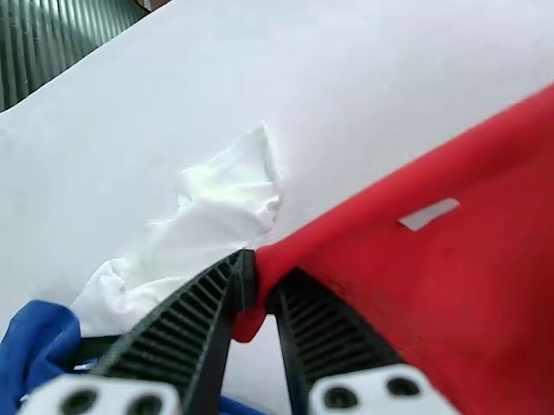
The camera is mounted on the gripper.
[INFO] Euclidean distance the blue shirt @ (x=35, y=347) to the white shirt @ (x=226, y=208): 189 millimeters
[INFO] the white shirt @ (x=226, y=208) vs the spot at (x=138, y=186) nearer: The white shirt @ (x=226, y=208)
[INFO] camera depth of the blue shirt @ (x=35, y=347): 315 millimeters
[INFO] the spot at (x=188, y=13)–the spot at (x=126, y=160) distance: 167 millimeters
